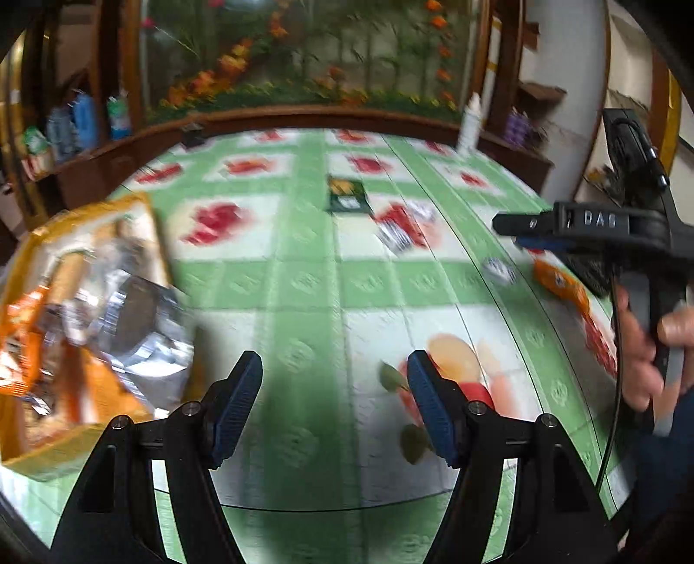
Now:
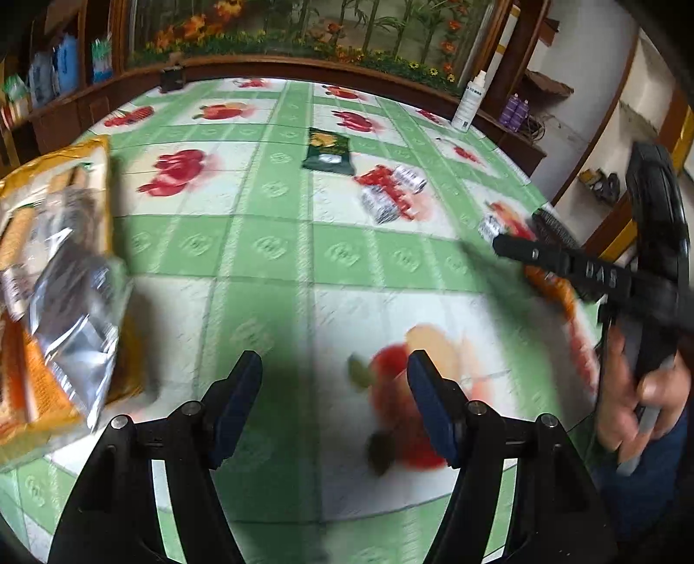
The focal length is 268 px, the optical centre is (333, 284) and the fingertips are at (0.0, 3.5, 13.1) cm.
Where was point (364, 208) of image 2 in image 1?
[383, 243]
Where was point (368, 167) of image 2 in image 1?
[383, 205]
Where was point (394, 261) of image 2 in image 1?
[412, 284]
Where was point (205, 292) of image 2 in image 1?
[253, 321]
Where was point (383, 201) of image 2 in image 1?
[398, 235]
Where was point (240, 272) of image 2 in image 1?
[282, 303]
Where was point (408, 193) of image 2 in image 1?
[420, 224]
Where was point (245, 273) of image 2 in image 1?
[286, 304]
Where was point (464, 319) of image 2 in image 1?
[479, 326]
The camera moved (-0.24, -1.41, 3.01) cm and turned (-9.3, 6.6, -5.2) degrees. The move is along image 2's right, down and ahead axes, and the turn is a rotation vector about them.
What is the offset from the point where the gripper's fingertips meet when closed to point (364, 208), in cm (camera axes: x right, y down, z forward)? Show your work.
In image 1: (383, 243)
Lens distortion: small
Corrected for the turn = (383, 243) rotated by (9.3, -6.6, 5.2) degrees = (358, 201)
Shift in y = 201 − 208 = -7 px, too small to triangulate
Depth ≈ 22.3 cm
Right of the camera ≈ 2.7 cm
Down from the camera ≈ -6.5 cm
From the fingertips = (right, down, depth) − fingertips = (2.7, -6.5, 22.3) − (0.0, 3.5, 13.1) = (2.7, -10.0, 9.2) cm
Between the fingers? no
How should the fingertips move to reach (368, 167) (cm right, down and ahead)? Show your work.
In image 1: (383, 205)
Lens distortion: small
Corrected for the turn = (383, 205) rotated by (9.3, -6.6, 5.2) degrees = (363, 161)
Shift in y = 161 − 167 = -6 px, too small to triangulate
Depth ≈ 27.1 cm
Right of the camera ≈ 3.8 cm
Down from the camera ≈ -12.8 cm
From the fingertips = (right, down, depth) − fingertips = (3.8, -12.8, 27.1) − (0.0, 3.5, 13.1) = (3.8, -16.3, 14.0) cm
Between the fingers? no
